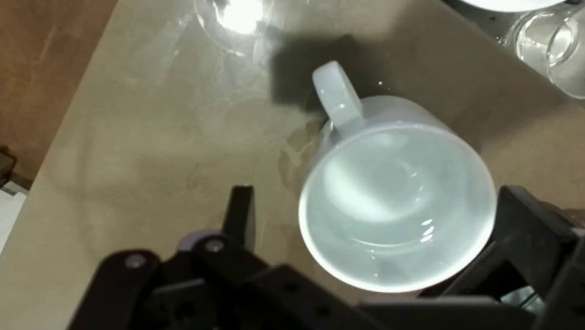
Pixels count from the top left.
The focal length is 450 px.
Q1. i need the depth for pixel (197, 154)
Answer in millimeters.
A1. 277

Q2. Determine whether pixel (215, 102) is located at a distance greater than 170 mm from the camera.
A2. yes

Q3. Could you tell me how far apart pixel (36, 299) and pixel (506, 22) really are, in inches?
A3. 17.7

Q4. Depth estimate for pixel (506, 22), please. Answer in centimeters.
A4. 40.4

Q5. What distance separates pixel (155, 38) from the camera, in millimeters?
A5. 248

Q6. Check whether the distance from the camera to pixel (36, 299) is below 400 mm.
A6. yes

